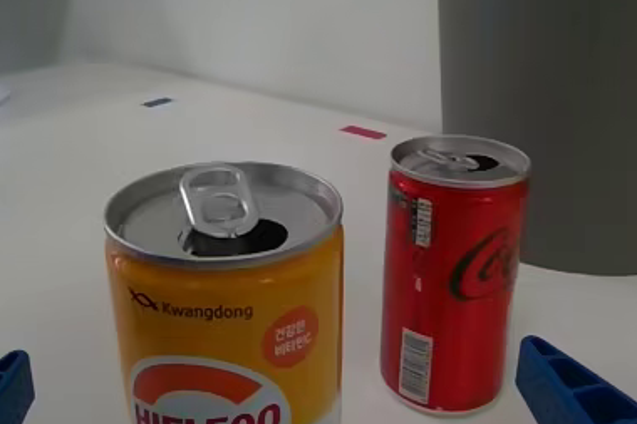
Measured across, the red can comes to 49 mm.
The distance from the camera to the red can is 241 mm.
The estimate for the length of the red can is 113 mm.
